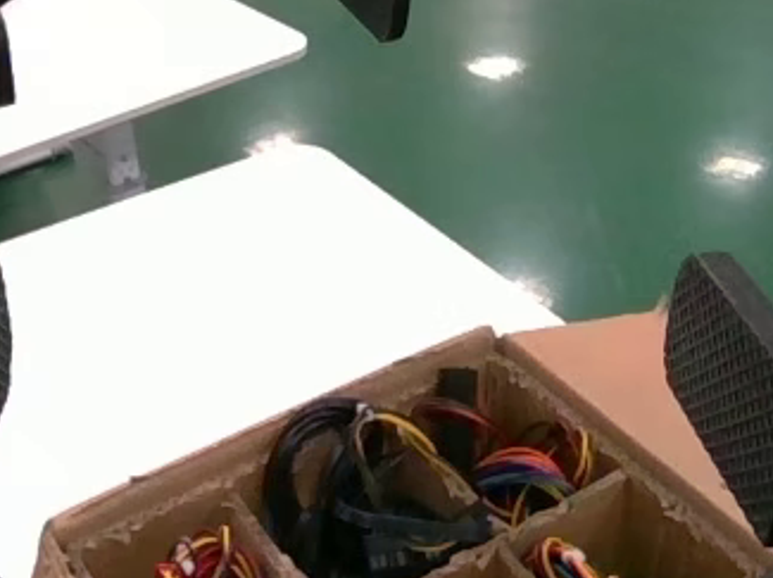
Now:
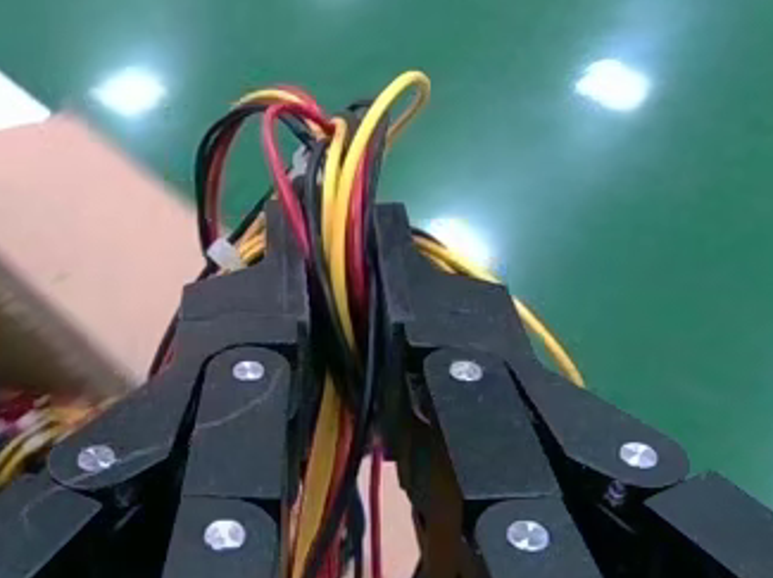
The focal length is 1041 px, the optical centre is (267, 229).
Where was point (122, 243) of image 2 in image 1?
hidden
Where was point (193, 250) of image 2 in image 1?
out of view
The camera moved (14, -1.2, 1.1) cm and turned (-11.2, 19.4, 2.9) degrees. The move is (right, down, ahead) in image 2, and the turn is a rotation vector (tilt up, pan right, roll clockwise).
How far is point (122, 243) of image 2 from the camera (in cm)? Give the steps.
In image 1: hidden, so can't triangulate
Depth by eye ≈ 54.0 cm
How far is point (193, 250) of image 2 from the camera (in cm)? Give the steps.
In image 1: out of view, so can't triangulate
Depth by eye ≈ 55.1 cm
